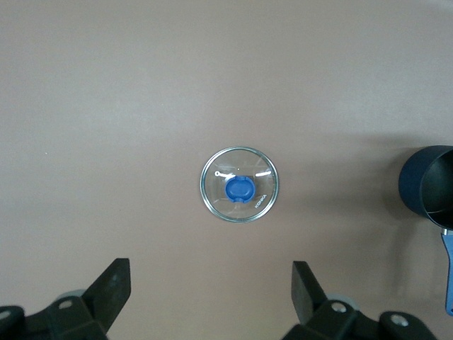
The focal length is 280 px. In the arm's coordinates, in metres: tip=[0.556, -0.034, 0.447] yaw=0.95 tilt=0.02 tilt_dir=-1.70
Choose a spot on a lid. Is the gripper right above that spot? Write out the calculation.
Lid: at (240, 185)
Where the gripper would land: (227, 184)
Error right in the picture ≈ 0.024 m
Error up in the picture ≈ 0.000 m
Picture right, in the arm's axes = (cos(yaw), sin(yaw)) = (cos(0.95), sin(0.95)) = (0.582, 0.813)
Picture up, in the arm's axes = (-sin(yaw), cos(yaw)) = (-0.813, 0.582)
Move = error right × picture right + error up × picture up = 0.024 × (0.582, 0.813) + 0.000 × (-0.813, 0.582) = (0.014, 0.020) m
Target = tip + move = (0.556, -0.034) + (0.014, 0.020) = (0.570, -0.014) m
Distance to move = √(0.014² + 0.020²) = 0.024 m
Lined up (within 0.02 m)? 0.024 ≥ 0.02, so no
